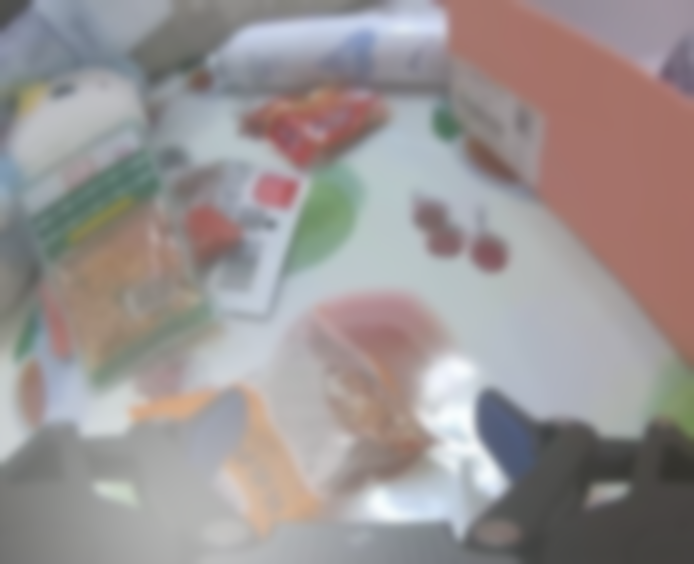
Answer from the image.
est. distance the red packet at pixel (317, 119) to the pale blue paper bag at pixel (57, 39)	8.2 inches
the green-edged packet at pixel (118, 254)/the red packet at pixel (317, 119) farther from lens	the red packet
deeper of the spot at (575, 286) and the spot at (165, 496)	the spot at (575, 286)
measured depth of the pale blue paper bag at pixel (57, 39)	9.8 inches
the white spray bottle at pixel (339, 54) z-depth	12.7 inches
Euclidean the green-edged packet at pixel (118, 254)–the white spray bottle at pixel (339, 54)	8.5 inches
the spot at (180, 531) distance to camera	2.4 inches
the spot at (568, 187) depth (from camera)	9.1 inches
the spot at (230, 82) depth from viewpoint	15.5 inches
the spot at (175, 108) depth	15.2 inches
